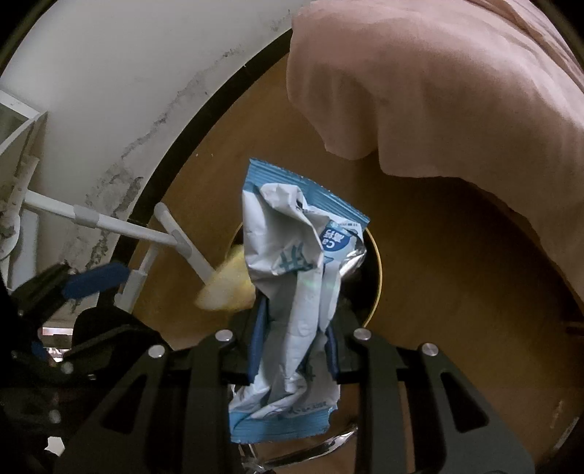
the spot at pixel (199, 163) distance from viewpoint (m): 0.771
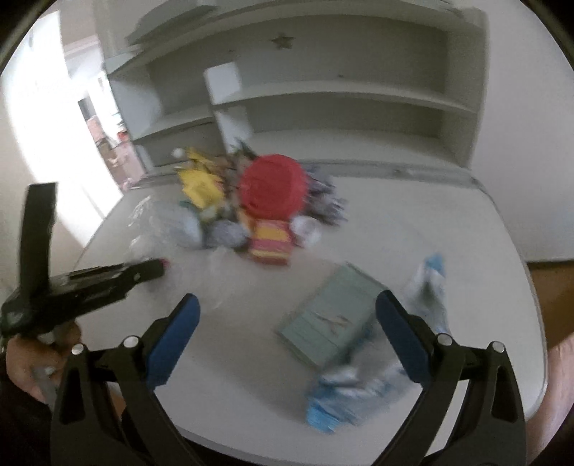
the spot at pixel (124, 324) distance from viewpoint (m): 0.198
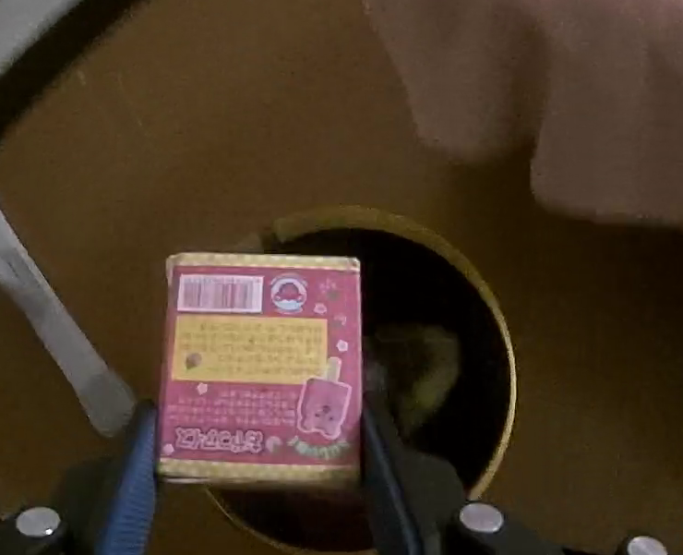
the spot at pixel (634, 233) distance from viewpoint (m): 0.635
